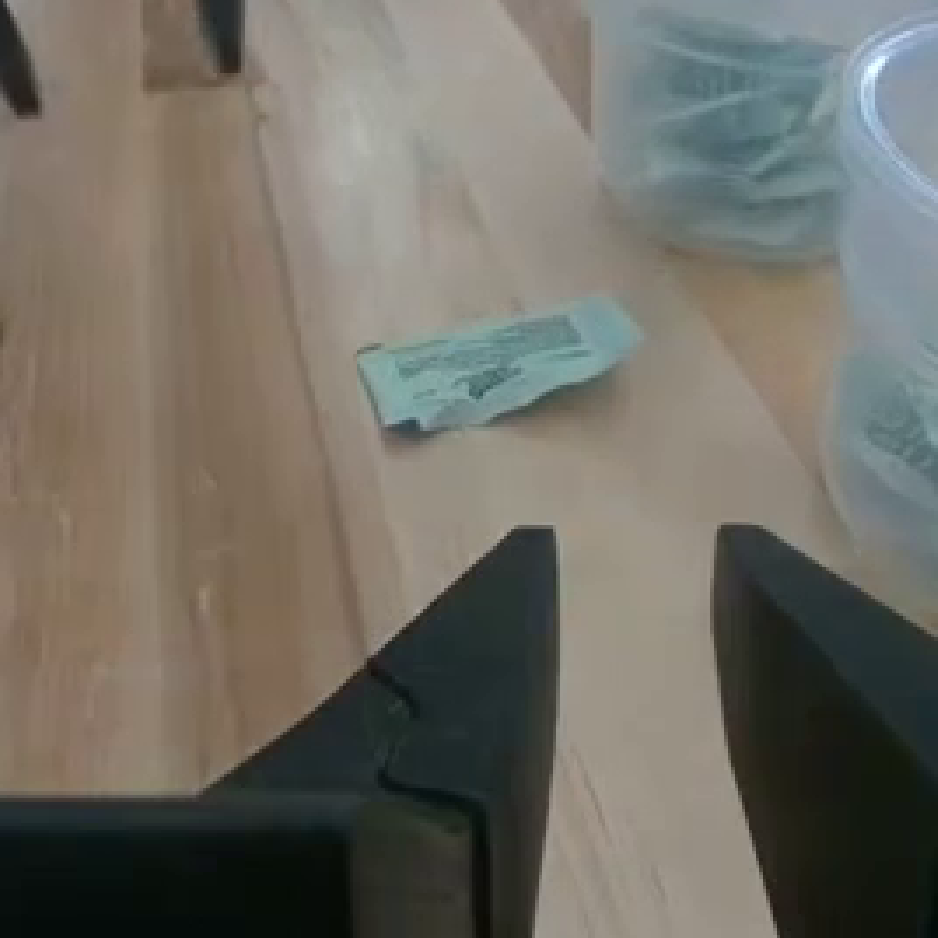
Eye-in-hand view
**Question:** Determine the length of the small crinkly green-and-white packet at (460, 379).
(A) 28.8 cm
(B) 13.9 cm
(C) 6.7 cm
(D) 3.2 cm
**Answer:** C

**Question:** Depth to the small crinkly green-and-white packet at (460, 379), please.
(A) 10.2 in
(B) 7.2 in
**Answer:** A

